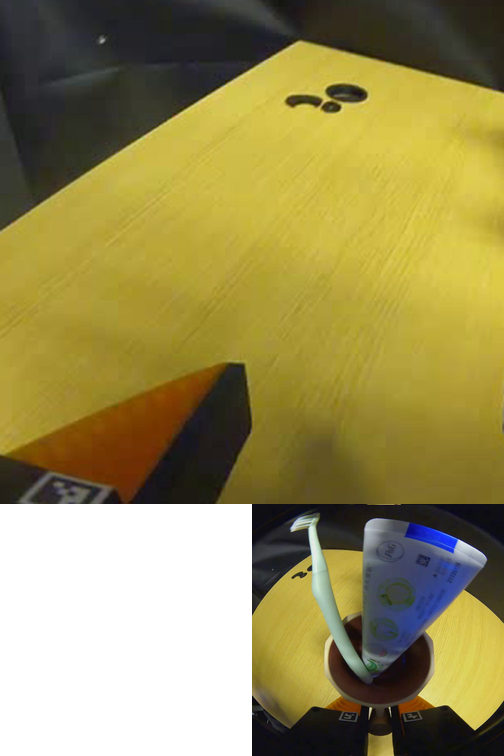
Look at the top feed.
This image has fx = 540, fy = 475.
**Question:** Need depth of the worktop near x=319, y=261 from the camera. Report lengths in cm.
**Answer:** Approx. 39.1 centimeters

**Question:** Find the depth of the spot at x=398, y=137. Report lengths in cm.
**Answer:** Approx. 53.3 centimeters

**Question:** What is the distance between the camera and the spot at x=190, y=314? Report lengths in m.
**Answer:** Approx. 0.350 meters

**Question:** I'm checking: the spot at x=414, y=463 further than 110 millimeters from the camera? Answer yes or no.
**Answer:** Yes

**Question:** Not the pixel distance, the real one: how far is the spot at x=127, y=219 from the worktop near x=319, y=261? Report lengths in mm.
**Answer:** Approx. 155 millimeters

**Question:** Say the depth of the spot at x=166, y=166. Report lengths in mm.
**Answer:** Approx. 479 millimeters

